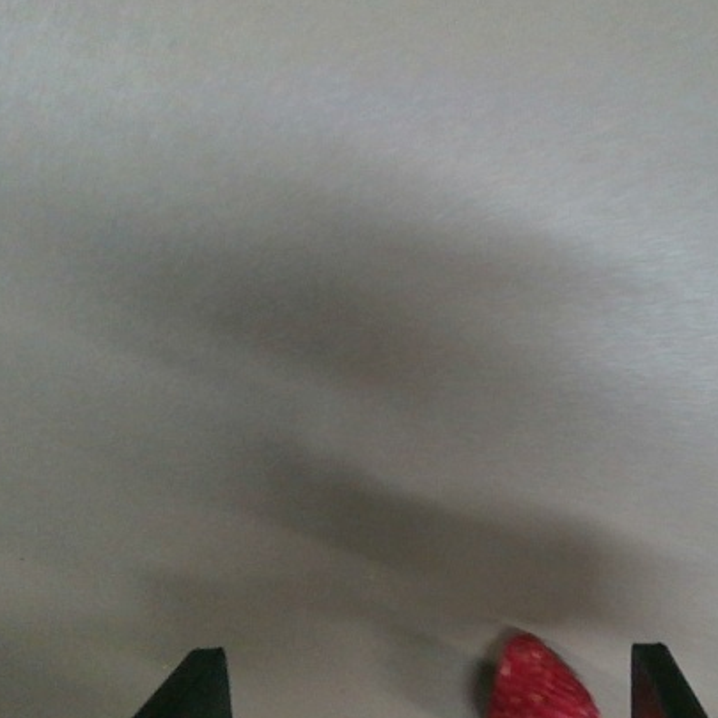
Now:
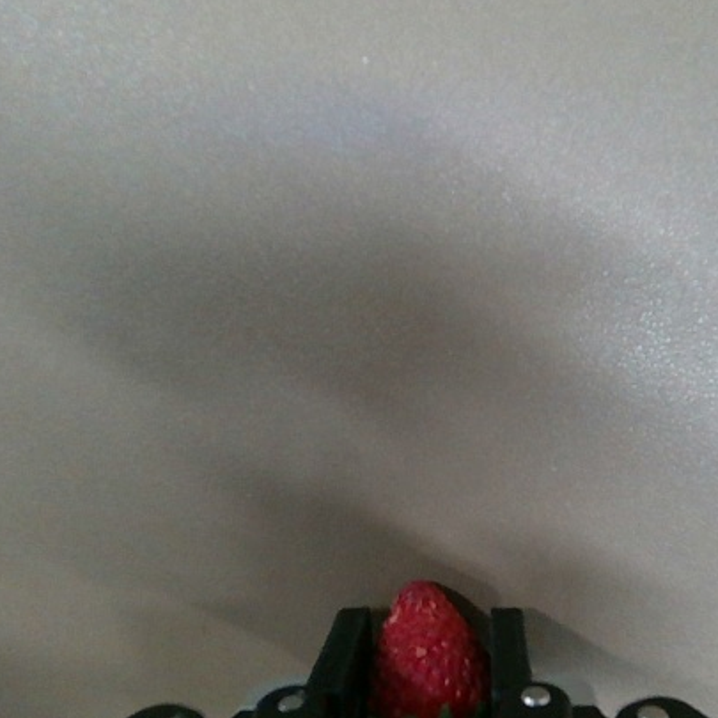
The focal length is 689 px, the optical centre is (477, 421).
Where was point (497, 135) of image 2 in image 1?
[547, 261]
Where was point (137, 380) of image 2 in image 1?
[270, 487]
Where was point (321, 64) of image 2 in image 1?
[398, 220]
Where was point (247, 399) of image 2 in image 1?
[362, 493]
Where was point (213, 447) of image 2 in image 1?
[338, 535]
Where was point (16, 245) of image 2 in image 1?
[162, 390]
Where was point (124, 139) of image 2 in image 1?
[243, 296]
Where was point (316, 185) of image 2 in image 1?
[403, 316]
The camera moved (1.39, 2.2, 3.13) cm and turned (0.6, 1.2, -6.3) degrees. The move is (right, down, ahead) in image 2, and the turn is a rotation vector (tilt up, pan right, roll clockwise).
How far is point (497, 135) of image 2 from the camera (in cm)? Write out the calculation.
Same point in image 1: (547, 261)
Lens distortion: small
With the camera's turn undone = (547, 261) rotated by (-0.6, -1.2, 6.3) degrees = (549, 277)
Shift in y = 277 − 135 = 142 px
Pixels from centre = 277 − 421 = -144 px
Depth = (focal length × move down − pixels from centre × move ahead) ÷ shift = (689 × 2.2 − (-144) × 3.13) ÷ 142 = (1515.8 − (-450.72)) ÷ 142 = 1966.52 ÷ 142 = 13.8 cm
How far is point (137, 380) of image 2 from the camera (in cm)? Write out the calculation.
Same point in image 1: (270, 487)
Lens distortion: small
With the camera's turn undone = (270, 487) rotated by (-0.6, -1.2, 6.3) degrees = (248, 471)
Shift in x = 248 − 137 = 111 px
Pixels from centre = 248 − 477 = -229 px
Depth = (focal length × move right − pixels from centre × move ahead) ÷ shift = (689 × 1.39 − (-229) × 3.13) ÷ 111 = (957.71 − (-716.77)) ÷ 111 = 1674.48 ÷ 111 = 15.1 cm
